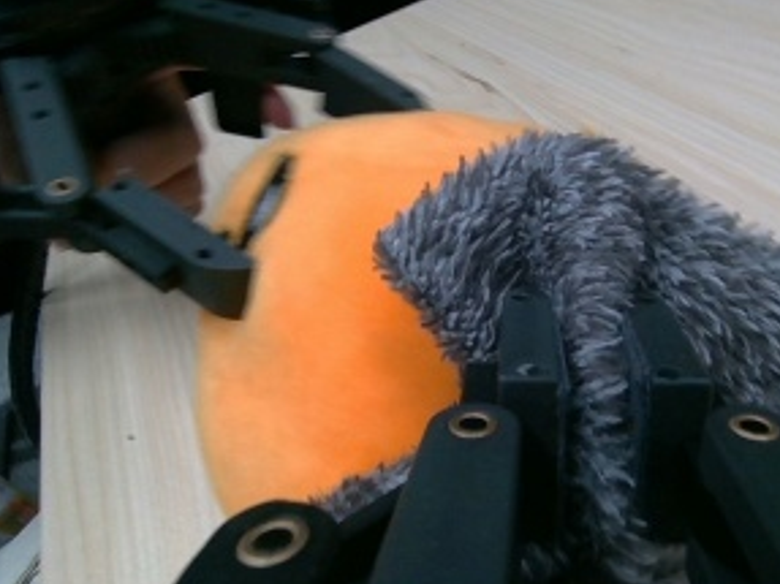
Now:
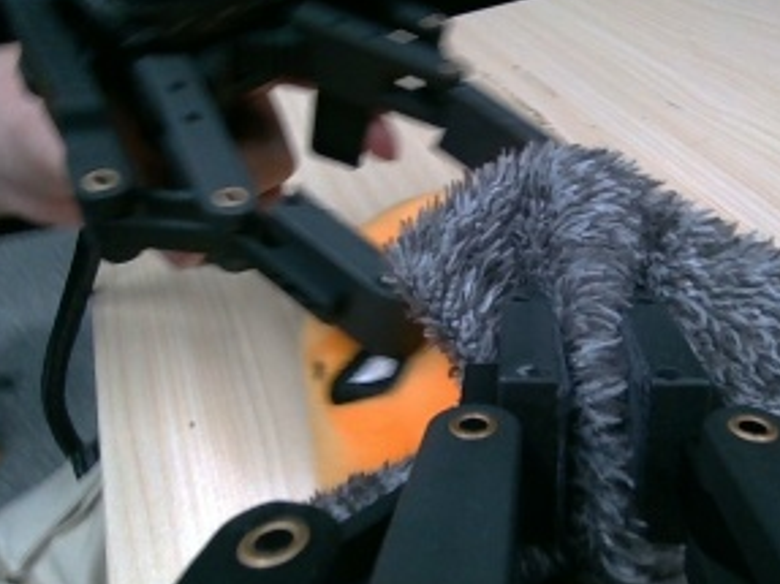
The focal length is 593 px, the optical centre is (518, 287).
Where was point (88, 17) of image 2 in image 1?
moved
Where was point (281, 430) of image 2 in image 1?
hidden
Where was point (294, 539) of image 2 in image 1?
on the gripper
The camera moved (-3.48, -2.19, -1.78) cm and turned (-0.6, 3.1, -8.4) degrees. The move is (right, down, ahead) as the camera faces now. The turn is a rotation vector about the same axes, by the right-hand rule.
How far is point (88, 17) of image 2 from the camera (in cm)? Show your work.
Same point in image 1: it moved, so can't triangulate
Estimated depth ≈ 13.9 cm
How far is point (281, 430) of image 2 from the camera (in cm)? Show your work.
Same point in image 1: hidden, so can't triangulate
Estimated depth ≈ 22.2 cm
